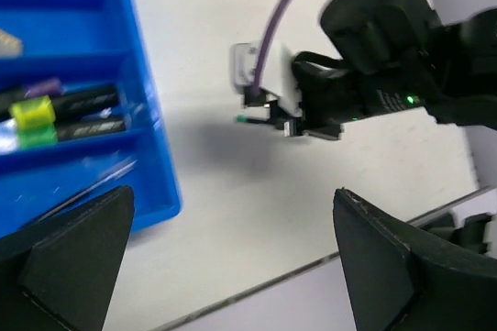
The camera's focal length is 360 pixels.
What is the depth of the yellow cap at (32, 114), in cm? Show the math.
Actual size ≈ 3.0 cm
Edge pixels: (29, 100), (36, 131)
Size in the image = √((36 - 29)² + (131 - 100)²) = 32 px
Distance = focal length · actual size / size in the image = 360 · 3.0 / 32 = 33.8 cm
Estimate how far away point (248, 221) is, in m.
0.479
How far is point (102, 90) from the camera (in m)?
0.389
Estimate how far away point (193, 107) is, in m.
0.462
